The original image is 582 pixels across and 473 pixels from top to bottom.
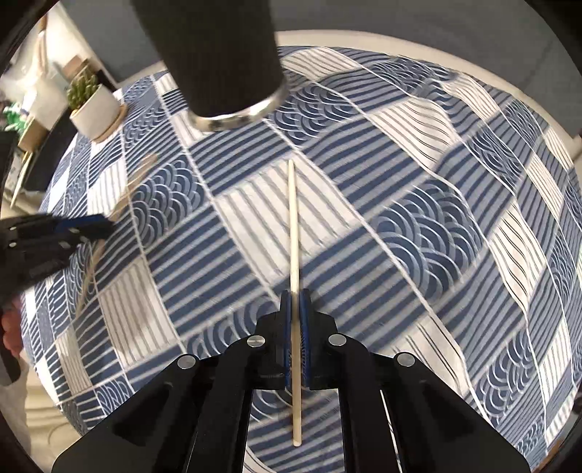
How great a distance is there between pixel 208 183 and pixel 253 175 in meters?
0.038

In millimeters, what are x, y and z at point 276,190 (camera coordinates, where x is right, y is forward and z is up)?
(-10, 152, 36)

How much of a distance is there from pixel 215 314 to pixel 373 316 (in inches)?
3.82

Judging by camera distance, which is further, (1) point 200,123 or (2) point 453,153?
(1) point 200,123

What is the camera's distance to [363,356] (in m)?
0.066

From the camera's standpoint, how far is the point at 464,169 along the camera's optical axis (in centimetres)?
13.8

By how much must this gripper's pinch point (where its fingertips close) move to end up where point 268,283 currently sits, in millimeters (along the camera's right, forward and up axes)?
(-14, 4, 11)

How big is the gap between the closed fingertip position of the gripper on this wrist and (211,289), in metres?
0.053

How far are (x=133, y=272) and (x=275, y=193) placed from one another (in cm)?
13.2

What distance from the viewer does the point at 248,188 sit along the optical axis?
0.156 m

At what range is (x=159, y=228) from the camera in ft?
0.515

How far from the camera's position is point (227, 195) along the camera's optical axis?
15.6 cm

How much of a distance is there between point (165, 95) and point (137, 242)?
0.219 meters

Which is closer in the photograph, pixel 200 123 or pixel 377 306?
pixel 377 306

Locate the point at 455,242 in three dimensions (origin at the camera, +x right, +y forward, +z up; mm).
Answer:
(114, 123, -1)

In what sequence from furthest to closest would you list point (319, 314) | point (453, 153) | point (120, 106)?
point (120, 106) → point (453, 153) → point (319, 314)

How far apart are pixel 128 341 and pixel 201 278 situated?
90 mm

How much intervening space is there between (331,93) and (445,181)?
0.132m

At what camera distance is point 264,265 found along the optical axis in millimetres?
137

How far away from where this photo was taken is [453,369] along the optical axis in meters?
0.099

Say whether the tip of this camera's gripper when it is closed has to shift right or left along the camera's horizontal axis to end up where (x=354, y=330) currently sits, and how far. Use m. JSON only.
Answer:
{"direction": "right", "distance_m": 0.036}

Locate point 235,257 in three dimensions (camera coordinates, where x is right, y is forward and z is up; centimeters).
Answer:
(-3.5, 14.1, -1.0)

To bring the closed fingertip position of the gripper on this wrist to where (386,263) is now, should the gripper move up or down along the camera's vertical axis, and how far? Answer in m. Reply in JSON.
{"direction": "up", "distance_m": 0.023}

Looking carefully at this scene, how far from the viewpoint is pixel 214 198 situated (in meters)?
0.158

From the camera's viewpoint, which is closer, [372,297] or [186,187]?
[372,297]

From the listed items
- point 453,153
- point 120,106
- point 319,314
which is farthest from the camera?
point 120,106

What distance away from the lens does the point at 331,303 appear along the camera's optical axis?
0.125m
